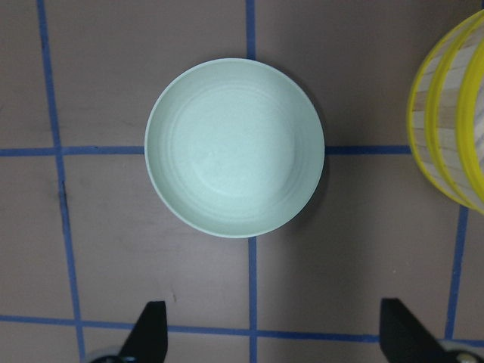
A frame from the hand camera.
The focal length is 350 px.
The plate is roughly twenty centimetres across.
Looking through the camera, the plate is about forty-one centimetres away.
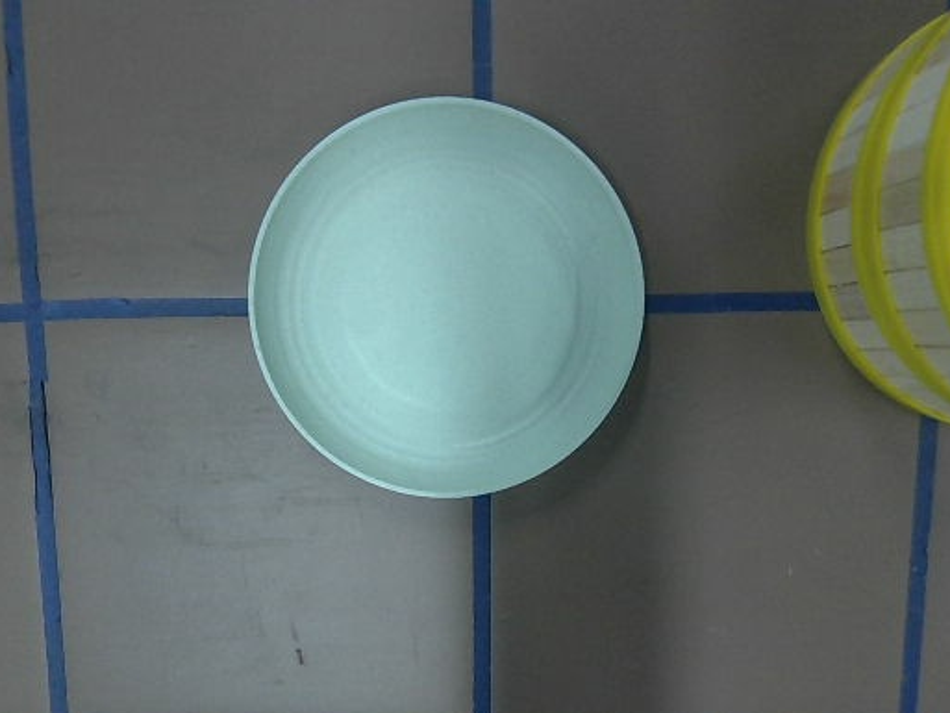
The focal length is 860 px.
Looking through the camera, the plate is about forty-five centimetres away.
